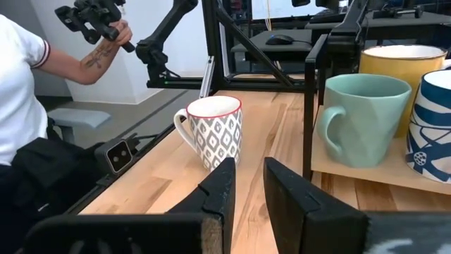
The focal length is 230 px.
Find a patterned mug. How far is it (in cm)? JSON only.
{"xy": [214, 130], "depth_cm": 32.4}
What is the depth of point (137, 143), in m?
0.435
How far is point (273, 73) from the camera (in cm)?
67.1
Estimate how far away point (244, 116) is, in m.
0.553
